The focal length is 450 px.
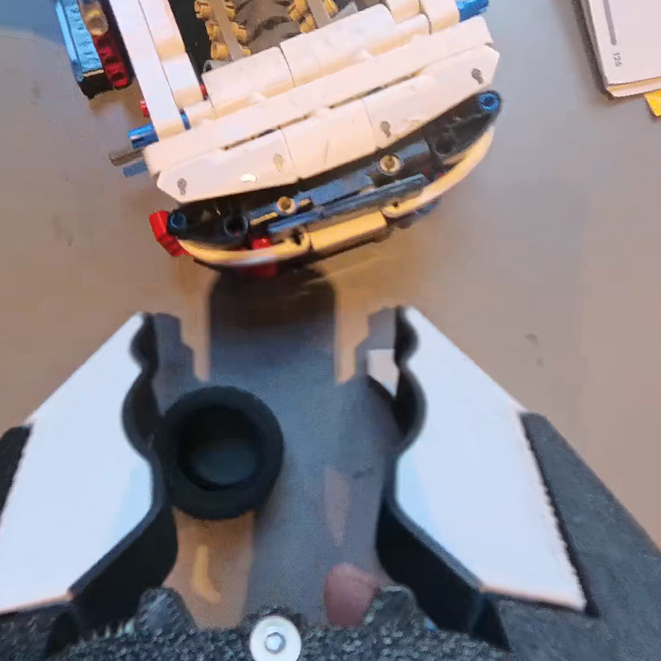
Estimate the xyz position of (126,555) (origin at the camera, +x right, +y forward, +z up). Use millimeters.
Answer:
(-30, 60, -33)

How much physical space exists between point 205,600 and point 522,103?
0.220 m

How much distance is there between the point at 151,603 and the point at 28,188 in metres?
0.176

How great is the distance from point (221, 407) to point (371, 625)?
96 mm

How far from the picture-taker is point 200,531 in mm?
154

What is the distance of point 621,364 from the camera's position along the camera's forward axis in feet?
0.571

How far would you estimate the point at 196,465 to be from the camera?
156 mm

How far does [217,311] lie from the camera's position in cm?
16.7

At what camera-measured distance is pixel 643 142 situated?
0.612ft

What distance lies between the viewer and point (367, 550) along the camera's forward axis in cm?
15.8

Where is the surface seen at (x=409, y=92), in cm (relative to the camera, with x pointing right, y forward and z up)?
(2.0, 13.2, 6.5)

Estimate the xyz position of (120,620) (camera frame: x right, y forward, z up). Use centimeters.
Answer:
(-3.2, 6.2, -4.5)

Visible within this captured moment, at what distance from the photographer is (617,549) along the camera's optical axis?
2.76 inches

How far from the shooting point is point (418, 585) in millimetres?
70

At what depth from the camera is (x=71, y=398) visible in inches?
3.49
